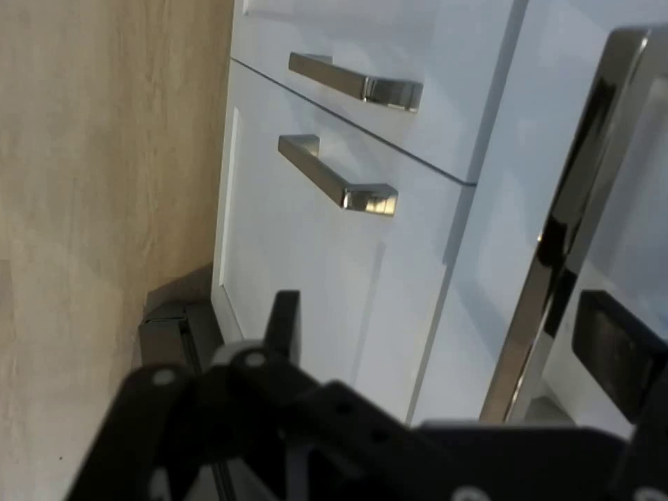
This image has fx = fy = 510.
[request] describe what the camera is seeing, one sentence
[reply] A sideways view of white cabinet fronts with shiny metal handles next to a wood-grained floor, with black gripper parts in the foreground.
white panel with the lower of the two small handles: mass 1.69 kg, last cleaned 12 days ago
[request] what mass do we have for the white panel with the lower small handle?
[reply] Its mass is listed as 1.69 kg.
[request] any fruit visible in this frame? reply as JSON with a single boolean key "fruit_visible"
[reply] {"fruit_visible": false}
[request] How much distance separates the camera from the spot at pixel (x=85, y=477) in cm? No need to be exact. Reply in plain English.
[reply] The estimated depth of the spot at pixel (x=85, y=477) from the camera is 8 cm.
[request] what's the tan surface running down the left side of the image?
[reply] wood-grained floor
